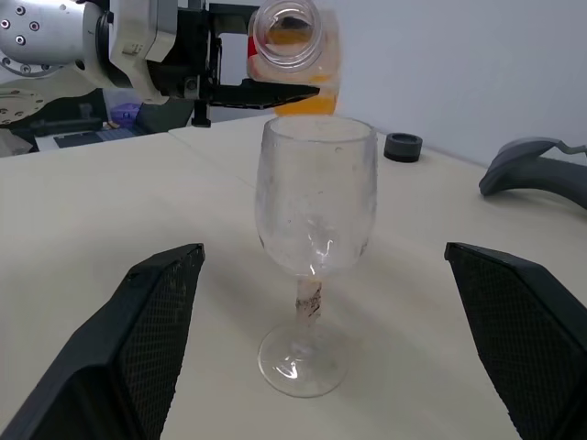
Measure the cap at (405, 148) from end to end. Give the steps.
Actual size ≈ 6.1 cm
Opposite edges: (385, 144), (420, 151)
Size in the image = sqrt((420 - 385)^2 + (151 - 144)^2) = 36 px
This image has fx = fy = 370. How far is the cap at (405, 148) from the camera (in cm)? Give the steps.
Depth = focal length * actual size / size in the image = 370 * 6.1 / 36 = 62.7 cm
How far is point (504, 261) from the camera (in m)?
0.078
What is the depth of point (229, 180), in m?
0.538
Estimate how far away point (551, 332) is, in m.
0.063
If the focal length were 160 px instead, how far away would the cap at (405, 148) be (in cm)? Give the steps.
Depth = focal length * actual size / size in the image = 160 * 6.1 / 36 = 27.1 cm
